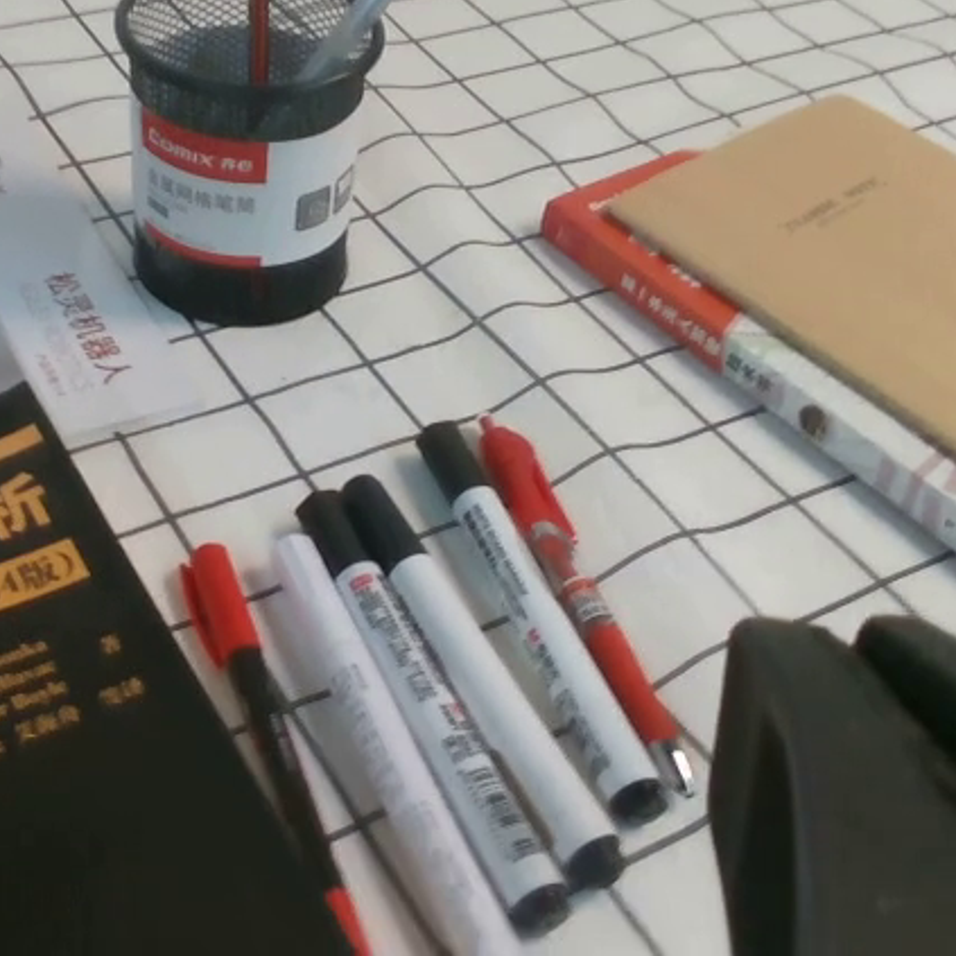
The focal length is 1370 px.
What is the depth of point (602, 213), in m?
0.51
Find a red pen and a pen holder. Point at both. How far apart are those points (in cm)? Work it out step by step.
Red pen: at (511, 459), depth ~ 40.9 cm
Pen holder: at (240, 163), depth ~ 42.4 cm
Offset across the image ~ 12.3 cm
Depth offset = 42.4 - 40.9 = 1.5 cm
Straight-line distance = sqrt(offset across the image**2 + depth offset**2) = sqrt(12.3**2 + 1.5**2) = 12.4 cm
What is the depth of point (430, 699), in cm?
33.7
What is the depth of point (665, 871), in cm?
32.1
